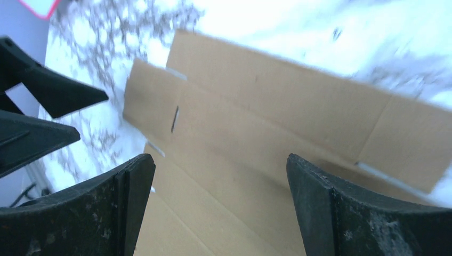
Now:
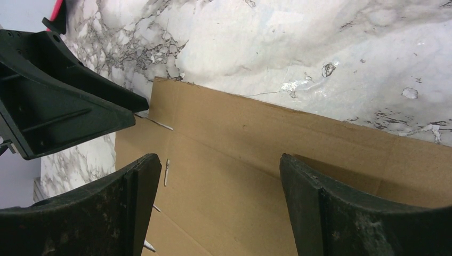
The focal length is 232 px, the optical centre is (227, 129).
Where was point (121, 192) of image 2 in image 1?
on the gripper
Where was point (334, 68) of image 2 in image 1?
[343, 29]
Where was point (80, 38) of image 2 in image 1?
[93, 3]
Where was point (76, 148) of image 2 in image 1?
[79, 112]
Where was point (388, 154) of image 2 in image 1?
[382, 101]
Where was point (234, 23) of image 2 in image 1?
out of view
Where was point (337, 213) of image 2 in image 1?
on the gripper
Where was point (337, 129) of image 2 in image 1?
[341, 81]
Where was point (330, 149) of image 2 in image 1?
[334, 98]
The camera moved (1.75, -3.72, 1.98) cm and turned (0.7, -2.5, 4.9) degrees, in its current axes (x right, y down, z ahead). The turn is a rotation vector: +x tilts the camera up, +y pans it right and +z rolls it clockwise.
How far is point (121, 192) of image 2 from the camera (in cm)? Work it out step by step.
In image 1: it moves with the camera, so can't triangulate
Depth by eye ≈ 9.6 cm
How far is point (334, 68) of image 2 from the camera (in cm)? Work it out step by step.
In image 1: (343, 29)
Lens distortion: small
Corrected for the turn = (343, 29) rotated by (-0.7, 2.5, -4.9) degrees = (346, 20)
Disparity in y = 20 - 68 = -48 px
Pixels from centre = 20 - 129 = -109 px
Depth = (focal length · move down - pixels from centre · move ahead) / disparity = (232 · (-3.72) - (-109) · 1.98) / (-48) = (-863.04 - (-215.82)) / (-48) = -647.22 / (-48) = 13.5 cm
